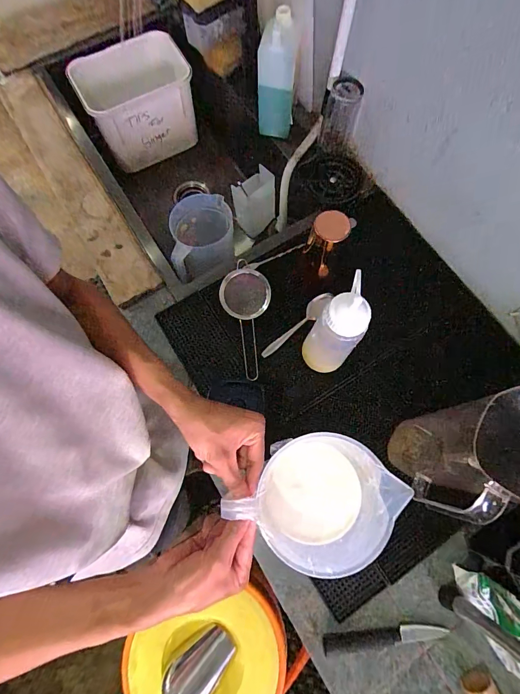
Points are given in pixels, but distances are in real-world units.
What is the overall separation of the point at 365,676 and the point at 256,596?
0.232 m

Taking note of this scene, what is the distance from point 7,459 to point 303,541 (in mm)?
355

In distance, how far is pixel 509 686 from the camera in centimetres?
52.8

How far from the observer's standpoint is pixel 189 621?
0.670 metres

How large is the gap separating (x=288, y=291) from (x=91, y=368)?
1.350 ft

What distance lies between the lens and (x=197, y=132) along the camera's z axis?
100.4cm

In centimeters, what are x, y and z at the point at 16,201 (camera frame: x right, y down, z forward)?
(-22.9, -13.7, 33.2)

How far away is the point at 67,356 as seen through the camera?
0.333m

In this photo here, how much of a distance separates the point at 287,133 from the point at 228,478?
2.489ft

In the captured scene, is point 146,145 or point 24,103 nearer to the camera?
point 24,103

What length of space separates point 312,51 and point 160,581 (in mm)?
926

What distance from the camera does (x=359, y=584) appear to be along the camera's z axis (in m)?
0.546

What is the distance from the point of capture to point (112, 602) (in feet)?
1.222

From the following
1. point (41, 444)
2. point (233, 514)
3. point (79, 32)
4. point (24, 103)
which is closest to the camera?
point (41, 444)

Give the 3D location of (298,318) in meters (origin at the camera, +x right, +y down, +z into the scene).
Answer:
(0.073, -0.054, 0.673)

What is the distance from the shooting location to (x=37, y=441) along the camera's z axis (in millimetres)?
320

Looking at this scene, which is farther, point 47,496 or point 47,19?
point 47,19

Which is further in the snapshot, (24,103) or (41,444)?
(24,103)

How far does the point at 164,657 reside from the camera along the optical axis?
2.121ft

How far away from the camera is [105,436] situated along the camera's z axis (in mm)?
394

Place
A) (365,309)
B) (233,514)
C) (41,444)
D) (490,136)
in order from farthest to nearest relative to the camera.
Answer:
(490,136) > (365,309) > (233,514) > (41,444)

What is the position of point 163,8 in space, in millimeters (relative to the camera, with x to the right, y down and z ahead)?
(-242, -853, 886)

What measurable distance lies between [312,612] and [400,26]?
3.112 feet
